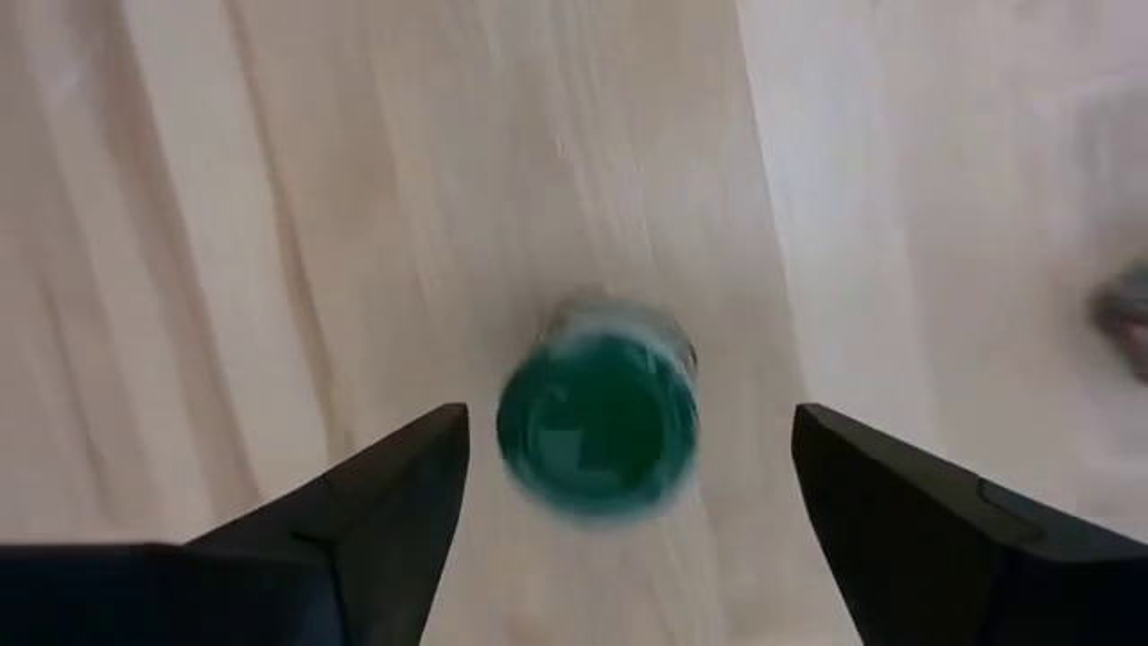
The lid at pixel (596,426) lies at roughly 12.4 centimetres from the camera.
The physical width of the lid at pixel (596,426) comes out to 4.3 centimetres.
